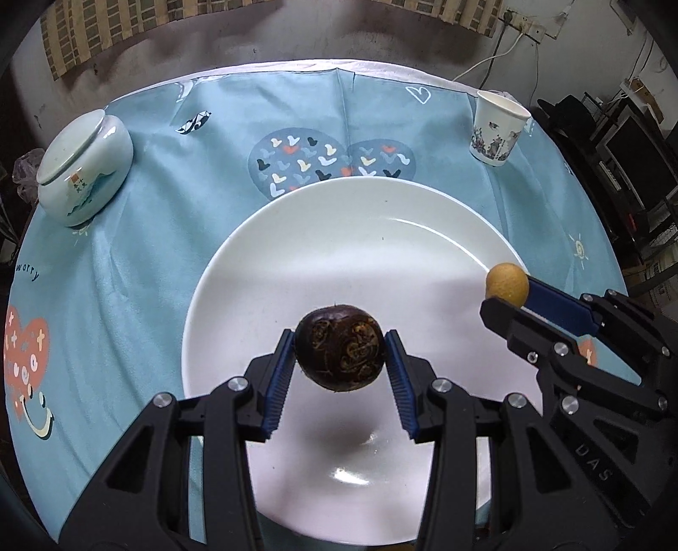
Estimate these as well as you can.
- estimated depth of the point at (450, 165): 0.256 m
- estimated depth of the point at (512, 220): 0.234 m
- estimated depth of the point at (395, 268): 0.190 m
